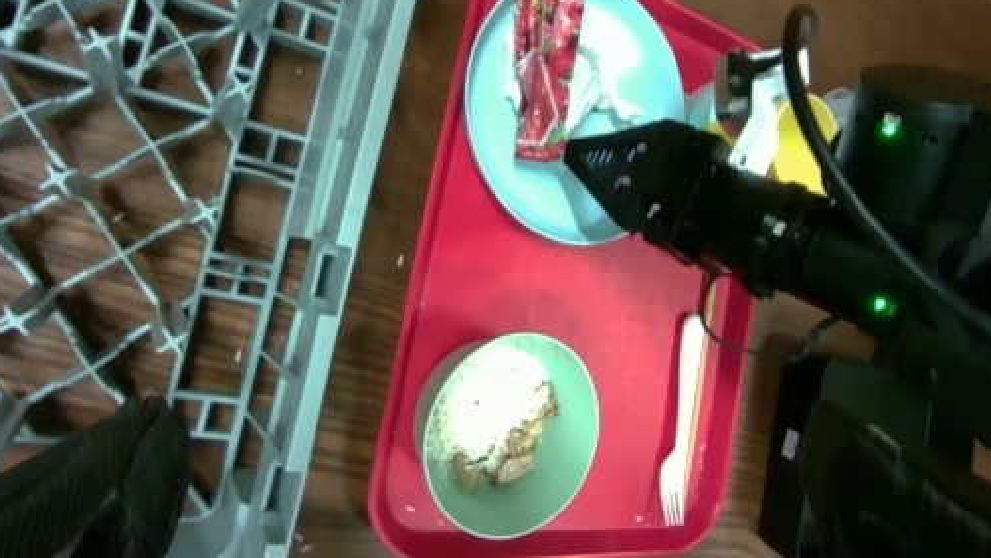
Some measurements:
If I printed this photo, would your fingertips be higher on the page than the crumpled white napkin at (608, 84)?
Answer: No
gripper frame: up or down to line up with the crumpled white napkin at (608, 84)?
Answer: Down
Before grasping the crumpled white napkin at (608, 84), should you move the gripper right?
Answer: Yes
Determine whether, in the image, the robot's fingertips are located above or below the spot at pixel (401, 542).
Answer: Above
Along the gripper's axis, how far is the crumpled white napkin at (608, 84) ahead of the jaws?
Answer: 390 mm
